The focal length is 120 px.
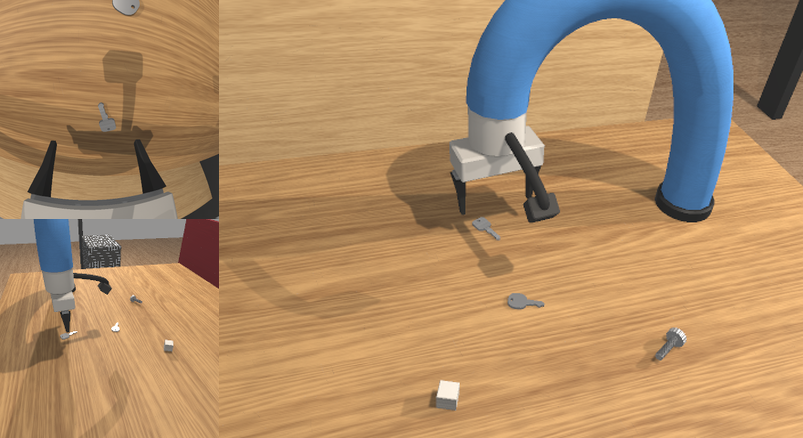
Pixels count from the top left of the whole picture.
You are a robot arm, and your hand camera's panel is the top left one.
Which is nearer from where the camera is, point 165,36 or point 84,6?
point 84,6

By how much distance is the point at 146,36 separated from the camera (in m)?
0.10

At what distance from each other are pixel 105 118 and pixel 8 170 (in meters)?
0.68

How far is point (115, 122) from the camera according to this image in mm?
167

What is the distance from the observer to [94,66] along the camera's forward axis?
114 millimetres

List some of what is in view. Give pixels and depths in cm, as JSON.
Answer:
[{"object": "key", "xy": [105, 121], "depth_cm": 15.9}]

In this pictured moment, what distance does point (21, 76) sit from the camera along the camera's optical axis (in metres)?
0.11

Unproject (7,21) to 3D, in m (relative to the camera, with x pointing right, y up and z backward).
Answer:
(-0.105, 0.098, -0.061)

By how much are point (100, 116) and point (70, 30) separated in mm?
112

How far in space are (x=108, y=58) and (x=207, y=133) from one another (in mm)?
331

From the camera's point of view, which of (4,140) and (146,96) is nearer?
(146,96)

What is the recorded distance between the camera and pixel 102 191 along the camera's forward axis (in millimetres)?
483

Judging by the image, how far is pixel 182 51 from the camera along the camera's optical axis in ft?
0.36

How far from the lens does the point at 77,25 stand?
0.09m

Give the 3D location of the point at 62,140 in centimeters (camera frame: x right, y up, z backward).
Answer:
(-8.0, -5.5, -18.4)

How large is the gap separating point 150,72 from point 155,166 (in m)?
0.29

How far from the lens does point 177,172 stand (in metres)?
0.63
